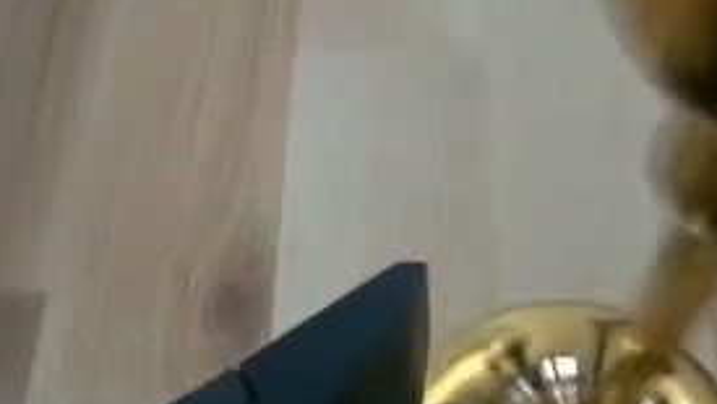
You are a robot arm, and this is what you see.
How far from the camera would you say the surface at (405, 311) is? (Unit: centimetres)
It's roughly 9.3 cm from the lens.
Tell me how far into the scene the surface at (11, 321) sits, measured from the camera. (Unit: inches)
About 7.1 in from the camera.
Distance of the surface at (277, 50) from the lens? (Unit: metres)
The surface at (277, 50) sits about 0.206 m away.
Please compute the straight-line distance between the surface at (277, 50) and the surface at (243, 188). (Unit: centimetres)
roughly 3.7 cm
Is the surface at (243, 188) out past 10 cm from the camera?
Yes
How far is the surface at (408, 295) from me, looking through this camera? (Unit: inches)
That's 3.8 in.
